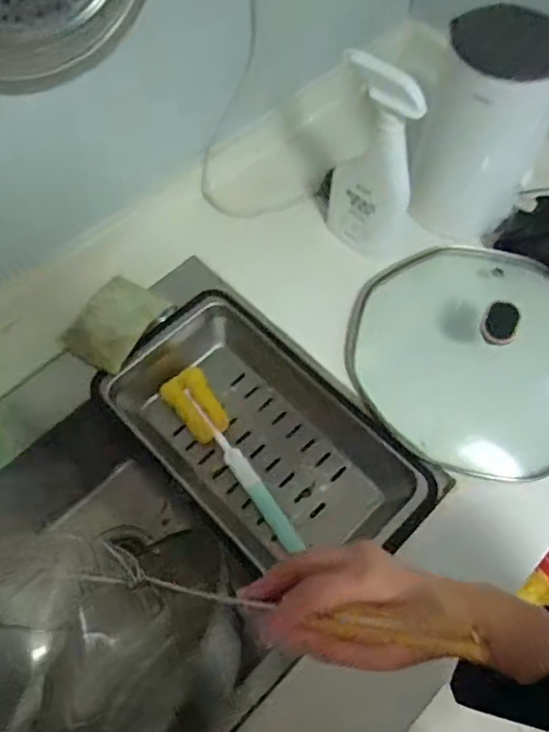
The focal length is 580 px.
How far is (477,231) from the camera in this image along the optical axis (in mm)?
785

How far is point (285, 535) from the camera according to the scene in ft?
2.24

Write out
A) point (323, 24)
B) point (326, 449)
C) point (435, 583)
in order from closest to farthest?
point (435, 583), point (326, 449), point (323, 24)

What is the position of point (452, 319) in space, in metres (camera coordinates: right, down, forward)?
(0.237, -0.061, 0.778)

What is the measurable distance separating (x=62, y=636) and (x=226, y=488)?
9.46 inches

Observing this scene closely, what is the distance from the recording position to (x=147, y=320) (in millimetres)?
734

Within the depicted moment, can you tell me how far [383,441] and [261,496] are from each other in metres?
0.16

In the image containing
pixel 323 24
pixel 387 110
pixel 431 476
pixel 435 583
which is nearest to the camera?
pixel 435 583

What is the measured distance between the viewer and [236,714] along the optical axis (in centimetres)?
58.9

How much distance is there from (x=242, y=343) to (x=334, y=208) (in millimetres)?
217

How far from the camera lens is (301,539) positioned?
2.232ft

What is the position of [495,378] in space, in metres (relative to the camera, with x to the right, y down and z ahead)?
(0.290, 0.016, 0.766)

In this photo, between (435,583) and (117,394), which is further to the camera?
(117,394)

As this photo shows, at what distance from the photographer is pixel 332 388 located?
27.92 inches

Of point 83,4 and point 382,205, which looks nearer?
point 83,4

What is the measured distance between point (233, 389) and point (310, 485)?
161mm

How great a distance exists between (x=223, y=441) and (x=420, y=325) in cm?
30.8

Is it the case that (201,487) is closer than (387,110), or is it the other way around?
(387,110)

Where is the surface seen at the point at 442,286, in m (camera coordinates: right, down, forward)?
(0.225, -0.106, 0.781)

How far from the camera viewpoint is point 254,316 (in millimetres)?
756

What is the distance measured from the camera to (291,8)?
93.4 centimetres

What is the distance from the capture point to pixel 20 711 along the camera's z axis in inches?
24.44

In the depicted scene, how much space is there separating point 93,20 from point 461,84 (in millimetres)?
383
